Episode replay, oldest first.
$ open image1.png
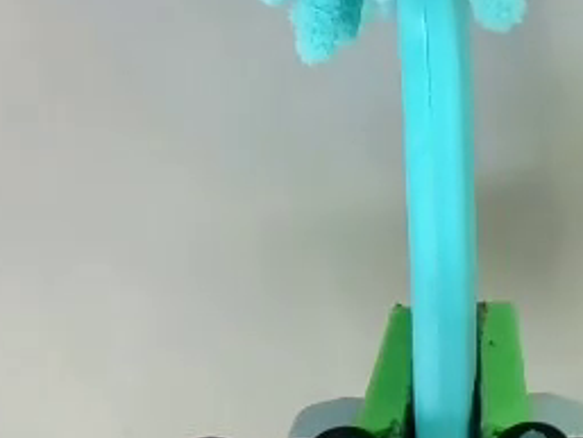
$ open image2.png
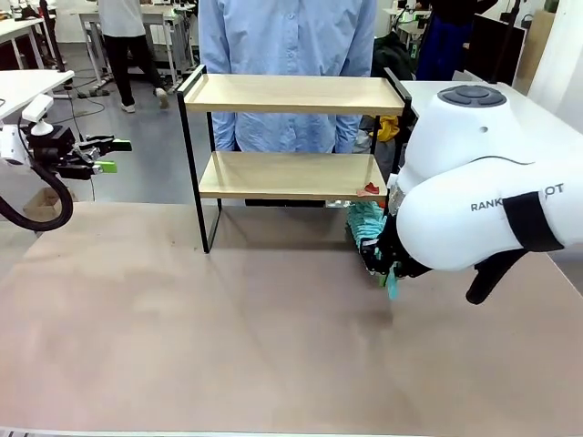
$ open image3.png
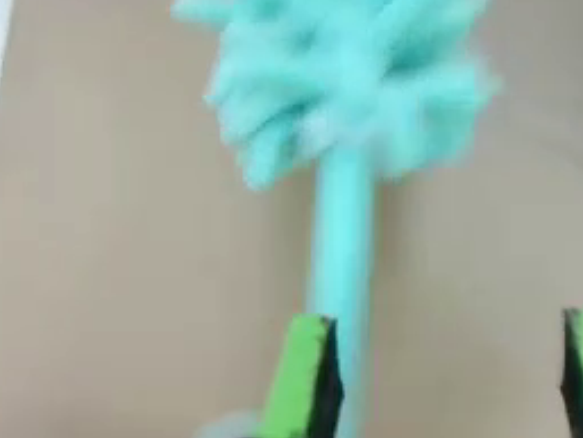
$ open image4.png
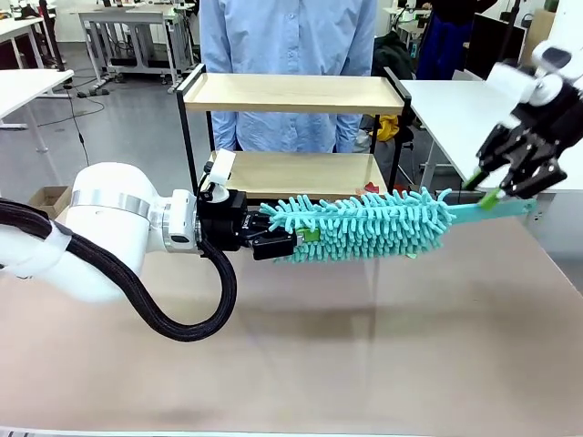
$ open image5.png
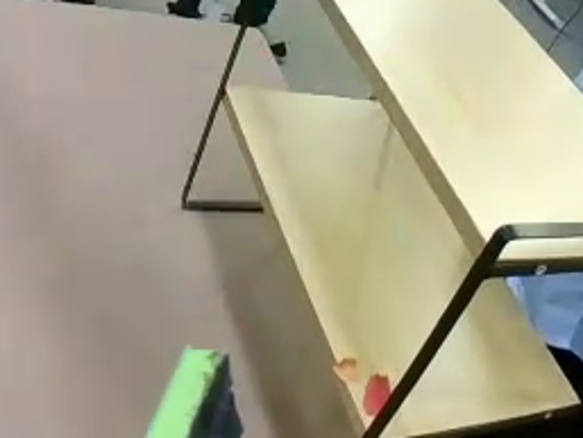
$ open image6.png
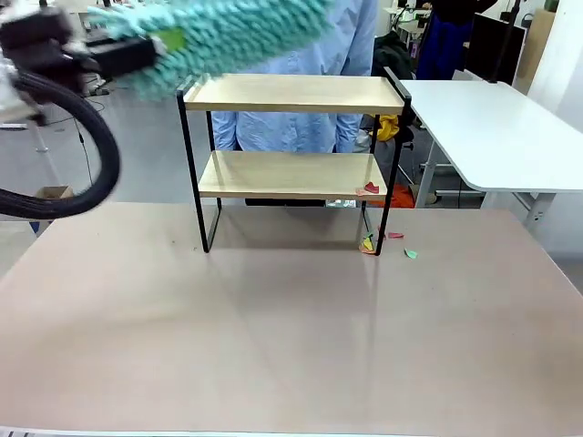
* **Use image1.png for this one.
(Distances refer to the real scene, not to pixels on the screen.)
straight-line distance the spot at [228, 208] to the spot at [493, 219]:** 8 cm
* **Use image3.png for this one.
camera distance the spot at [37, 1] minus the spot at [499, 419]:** 7 cm
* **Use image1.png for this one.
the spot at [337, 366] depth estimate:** 27 cm
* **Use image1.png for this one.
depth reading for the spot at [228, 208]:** 26 cm
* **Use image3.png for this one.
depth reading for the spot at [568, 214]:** 41 cm
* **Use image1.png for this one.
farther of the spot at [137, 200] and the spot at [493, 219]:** the spot at [137, 200]
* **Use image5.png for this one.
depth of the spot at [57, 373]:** 67 cm
